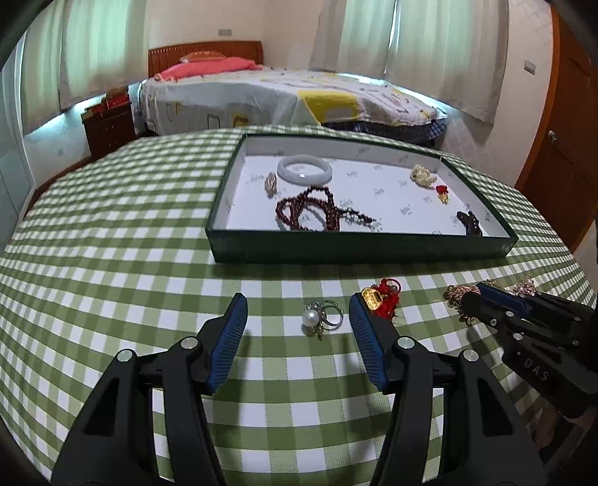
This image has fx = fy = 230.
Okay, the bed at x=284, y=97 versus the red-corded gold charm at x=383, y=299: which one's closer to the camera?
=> red-corded gold charm
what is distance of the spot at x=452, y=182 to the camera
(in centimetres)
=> 30.7
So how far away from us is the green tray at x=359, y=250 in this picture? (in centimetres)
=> 17.0
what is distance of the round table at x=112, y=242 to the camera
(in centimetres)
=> 17.3
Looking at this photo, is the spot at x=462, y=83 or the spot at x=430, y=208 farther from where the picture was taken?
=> spot at x=462, y=83
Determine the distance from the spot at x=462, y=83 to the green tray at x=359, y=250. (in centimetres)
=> 173.5
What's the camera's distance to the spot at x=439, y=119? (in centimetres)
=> 118.3
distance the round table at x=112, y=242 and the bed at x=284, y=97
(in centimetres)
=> 48.5
